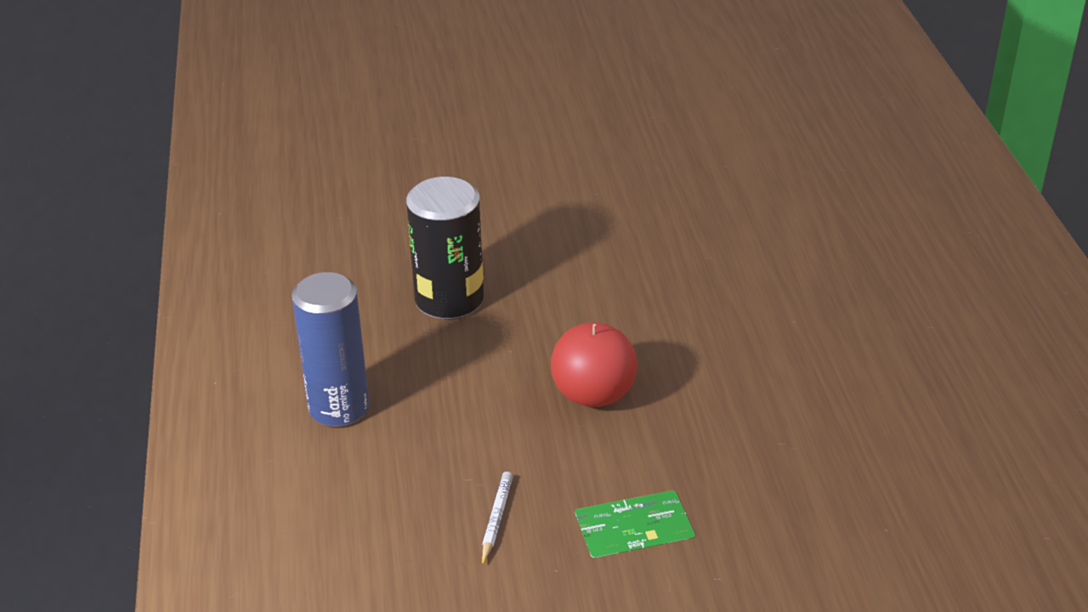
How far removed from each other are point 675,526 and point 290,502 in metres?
0.315

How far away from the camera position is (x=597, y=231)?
1.542 meters

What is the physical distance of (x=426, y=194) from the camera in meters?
1.382

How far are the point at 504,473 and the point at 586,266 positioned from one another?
0.302 meters

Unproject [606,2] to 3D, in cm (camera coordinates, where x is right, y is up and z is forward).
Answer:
(7.9, 38.4, 192.9)

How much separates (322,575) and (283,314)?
13.11 inches

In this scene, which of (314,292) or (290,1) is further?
(290,1)

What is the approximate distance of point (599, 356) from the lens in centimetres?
129.3

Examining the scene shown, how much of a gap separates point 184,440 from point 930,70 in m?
0.978

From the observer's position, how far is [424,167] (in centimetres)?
163.8

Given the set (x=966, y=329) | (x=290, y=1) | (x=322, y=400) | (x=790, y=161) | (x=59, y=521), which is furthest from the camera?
(x=59, y=521)

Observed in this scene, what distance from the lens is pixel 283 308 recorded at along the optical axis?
145.0cm

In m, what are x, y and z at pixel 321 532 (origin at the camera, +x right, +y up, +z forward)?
(-0.178, -0.182, 1.224)

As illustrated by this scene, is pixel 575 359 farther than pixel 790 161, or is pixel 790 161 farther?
pixel 790 161

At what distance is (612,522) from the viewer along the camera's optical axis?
1.228m

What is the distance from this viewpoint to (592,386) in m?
1.296

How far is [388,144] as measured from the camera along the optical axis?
65.94 inches
